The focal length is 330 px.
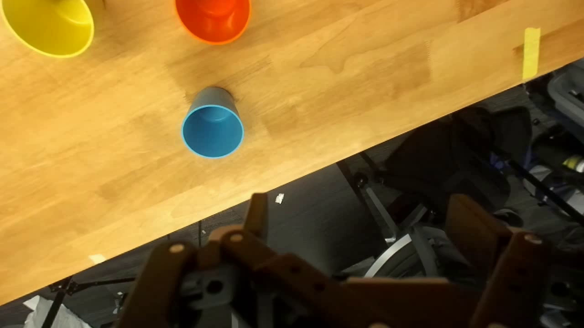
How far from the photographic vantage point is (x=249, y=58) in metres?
0.458

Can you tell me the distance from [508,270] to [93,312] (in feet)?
7.370

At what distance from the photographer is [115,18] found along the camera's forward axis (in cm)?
40.2

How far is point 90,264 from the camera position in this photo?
2.072 feet

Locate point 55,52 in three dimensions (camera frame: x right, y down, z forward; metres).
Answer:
(-0.242, -0.116, 0.342)

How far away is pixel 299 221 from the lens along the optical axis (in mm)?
1025

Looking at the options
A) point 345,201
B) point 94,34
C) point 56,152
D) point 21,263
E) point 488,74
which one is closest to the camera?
point 94,34

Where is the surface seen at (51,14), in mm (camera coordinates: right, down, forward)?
(-274, -172, 379)

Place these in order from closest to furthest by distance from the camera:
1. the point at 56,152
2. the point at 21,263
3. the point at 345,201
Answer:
the point at 56,152
the point at 21,263
the point at 345,201

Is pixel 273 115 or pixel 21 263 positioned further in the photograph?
pixel 21 263

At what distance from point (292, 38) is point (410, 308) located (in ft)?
1.387

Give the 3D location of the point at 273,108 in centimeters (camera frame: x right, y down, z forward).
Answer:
(-3.0, -8.8, 50.7)

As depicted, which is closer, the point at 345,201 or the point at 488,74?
the point at 488,74

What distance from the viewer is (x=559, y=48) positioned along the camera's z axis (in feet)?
1.736

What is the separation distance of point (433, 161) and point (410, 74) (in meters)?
0.989

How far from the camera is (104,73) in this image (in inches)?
17.21

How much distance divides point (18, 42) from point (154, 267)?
45.2cm

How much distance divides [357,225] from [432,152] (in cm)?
55.5

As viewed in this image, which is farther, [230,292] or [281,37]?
[281,37]

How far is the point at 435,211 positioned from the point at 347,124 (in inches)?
44.21

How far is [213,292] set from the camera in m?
0.112

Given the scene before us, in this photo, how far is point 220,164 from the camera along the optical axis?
550 mm

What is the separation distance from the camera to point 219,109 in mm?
491
